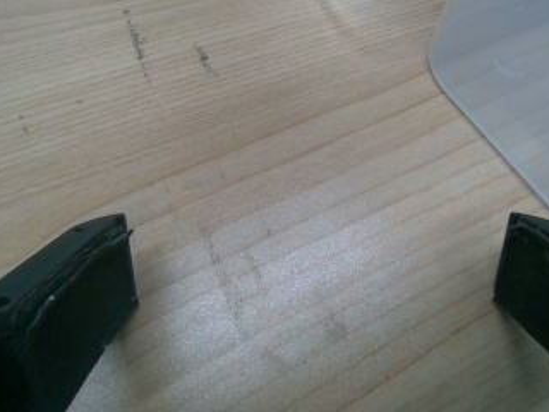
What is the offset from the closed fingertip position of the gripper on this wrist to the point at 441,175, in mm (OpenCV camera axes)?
(41, -16, 1)

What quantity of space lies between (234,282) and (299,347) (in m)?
0.023

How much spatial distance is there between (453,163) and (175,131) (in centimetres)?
8.8

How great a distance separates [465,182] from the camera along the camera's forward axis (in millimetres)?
113

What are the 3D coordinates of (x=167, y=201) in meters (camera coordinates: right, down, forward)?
(-0.031, -0.001, 0.109)

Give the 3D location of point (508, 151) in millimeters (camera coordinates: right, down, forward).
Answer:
(74, -17, 116)

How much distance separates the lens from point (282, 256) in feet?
0.334

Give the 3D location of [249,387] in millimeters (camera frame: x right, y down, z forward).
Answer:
(-6, 43, 88)

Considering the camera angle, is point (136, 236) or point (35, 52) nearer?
point (136, 236)

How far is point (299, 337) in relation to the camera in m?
0.093

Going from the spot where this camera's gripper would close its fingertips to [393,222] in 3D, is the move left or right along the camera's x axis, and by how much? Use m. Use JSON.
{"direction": "right", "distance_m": 0.024}

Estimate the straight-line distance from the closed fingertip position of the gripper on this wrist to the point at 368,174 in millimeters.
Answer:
24

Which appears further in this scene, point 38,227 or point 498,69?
point 498,69

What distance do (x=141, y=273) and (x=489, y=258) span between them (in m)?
0.095

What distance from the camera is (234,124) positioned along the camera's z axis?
0.397 ft

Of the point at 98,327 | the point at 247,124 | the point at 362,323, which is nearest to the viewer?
the point at 98,327

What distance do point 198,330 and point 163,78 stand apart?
86 millimetres

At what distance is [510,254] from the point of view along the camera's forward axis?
3.21 inches

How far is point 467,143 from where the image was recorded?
11.9 centimetres

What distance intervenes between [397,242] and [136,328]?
73mm

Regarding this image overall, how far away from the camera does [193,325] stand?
0.308 feet

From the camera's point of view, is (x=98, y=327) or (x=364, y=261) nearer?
(x=98, y=327)

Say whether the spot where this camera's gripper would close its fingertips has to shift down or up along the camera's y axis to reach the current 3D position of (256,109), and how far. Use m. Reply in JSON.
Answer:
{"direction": "up", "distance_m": 0.039}

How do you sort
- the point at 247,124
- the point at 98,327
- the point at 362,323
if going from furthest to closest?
the point at 247,124 → the point at 362,323 → the point at 98,327

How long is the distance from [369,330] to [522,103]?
0.092m

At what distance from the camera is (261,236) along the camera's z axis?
0.104 m

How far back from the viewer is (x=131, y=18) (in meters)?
0.142
